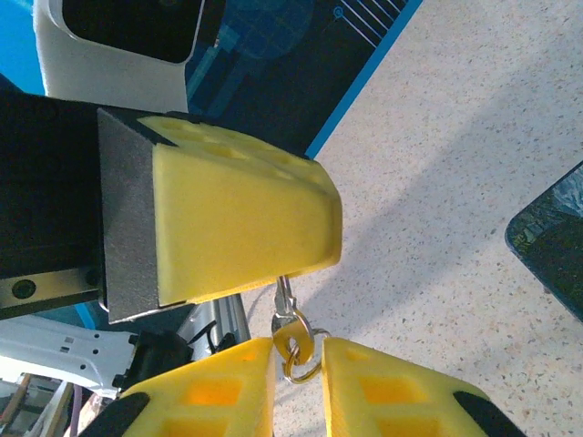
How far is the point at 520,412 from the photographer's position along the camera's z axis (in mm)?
212

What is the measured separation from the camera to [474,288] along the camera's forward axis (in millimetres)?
275

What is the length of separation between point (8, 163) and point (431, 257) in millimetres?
308

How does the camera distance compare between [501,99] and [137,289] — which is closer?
[137,289]

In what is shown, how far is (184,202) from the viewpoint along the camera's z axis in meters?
0.070

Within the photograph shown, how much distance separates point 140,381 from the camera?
1.291 feet

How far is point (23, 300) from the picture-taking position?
0.107 m

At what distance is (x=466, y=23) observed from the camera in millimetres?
451

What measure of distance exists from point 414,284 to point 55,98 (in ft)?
0.986

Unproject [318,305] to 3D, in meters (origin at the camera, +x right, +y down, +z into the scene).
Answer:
(0.030, 0.099, 0.425)

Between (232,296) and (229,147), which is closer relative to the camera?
(229,147)

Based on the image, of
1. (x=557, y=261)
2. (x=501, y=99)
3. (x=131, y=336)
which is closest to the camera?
(x=557, y=261)

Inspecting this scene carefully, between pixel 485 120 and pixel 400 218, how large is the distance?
125 millimetres

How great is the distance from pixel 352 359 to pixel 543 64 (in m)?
0.369

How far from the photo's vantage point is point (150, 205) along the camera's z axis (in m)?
0.072

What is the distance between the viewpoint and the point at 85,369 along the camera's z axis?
379 mm

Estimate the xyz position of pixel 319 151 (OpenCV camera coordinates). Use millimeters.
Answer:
(49, -130, 658)
